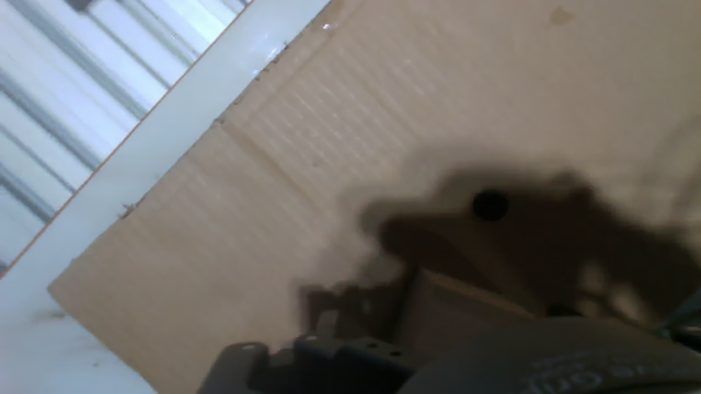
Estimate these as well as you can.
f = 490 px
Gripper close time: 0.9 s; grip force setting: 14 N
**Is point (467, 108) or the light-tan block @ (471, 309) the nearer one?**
light-tan block @ (471, 309)

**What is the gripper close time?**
The gripper close time is 0.9 s.

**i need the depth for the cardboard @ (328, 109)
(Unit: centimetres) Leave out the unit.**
30.2

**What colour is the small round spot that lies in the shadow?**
Black

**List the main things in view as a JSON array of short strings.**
["cardboard sheet", "white surface", "round black spot", "tan block-like object", "dark gripper", "ridged pale surface"]

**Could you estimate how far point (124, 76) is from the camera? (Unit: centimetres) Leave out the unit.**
30.6

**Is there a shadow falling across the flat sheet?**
Yes, there is.

